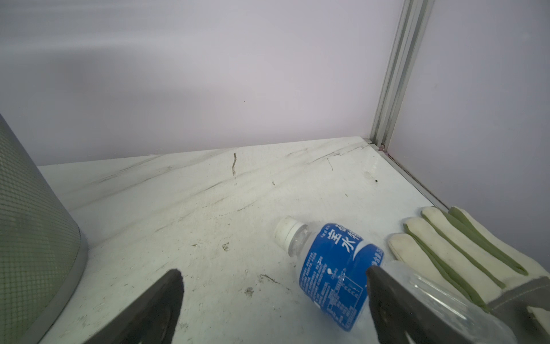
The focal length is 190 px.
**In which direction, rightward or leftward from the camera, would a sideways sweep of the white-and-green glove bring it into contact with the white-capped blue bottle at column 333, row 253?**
leftward

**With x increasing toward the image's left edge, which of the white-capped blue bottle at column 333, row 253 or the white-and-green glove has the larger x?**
the white-capped blue bottle

